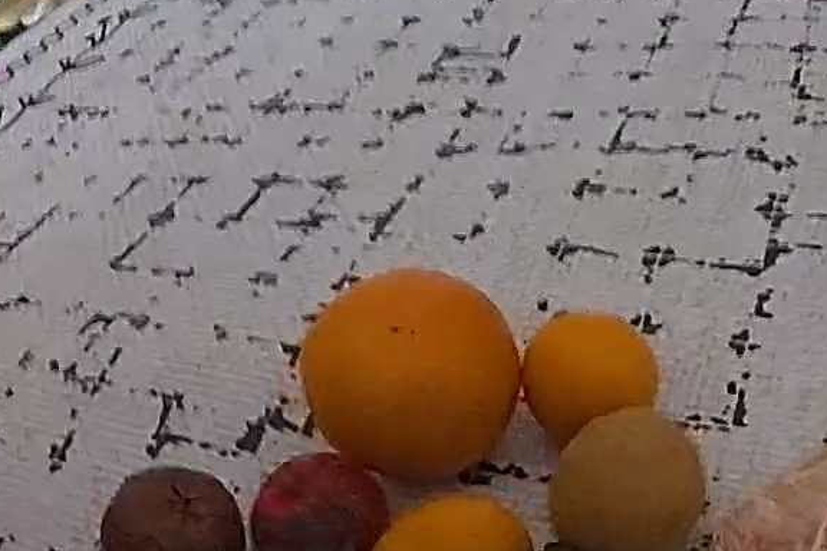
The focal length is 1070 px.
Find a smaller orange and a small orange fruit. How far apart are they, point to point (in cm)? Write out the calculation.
Smaller orange: pixel (592, 366), depth ≈ 18.4 cm
Small orange fruit: pixel (408, 366), depth ≈ 17.8 cm
Difference across the image ≈ 3.1 cm
Depth difference = 18.4 - 17.8 = 0.6 cm
Distance = sqrt(difference across the image^2 + depth difference^2) = sqrt(3.1^2 + 0.6^2) = 3.2 cm
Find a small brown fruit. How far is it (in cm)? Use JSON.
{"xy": [170, 528], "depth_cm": 17.5}
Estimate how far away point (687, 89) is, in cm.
28.2
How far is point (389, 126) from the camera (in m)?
0.299
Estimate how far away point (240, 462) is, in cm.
20.6
